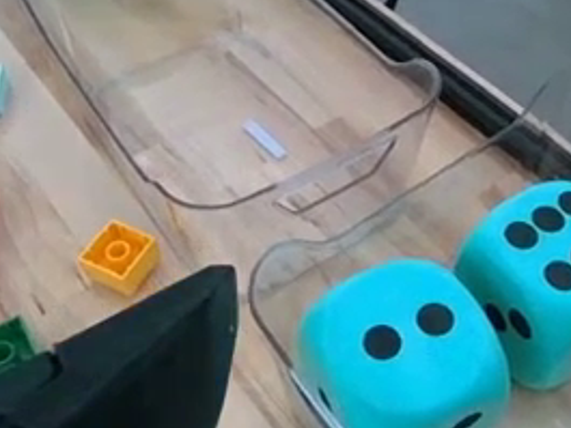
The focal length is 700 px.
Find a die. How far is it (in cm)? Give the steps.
Position in the image: (399, 353)
Endpoints: (339, 421), (477, 301)
Size in the image = √((477 - 339)² + (421 - 301)²) = 183 px
Physical size ≈ 8.4 cm
Distance from the camera = focal length × physical size / size in the image = 700 × 8.4 / 183 = 32.1 cm
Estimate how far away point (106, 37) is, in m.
0.567
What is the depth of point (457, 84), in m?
0.540
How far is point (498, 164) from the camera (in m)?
0.504
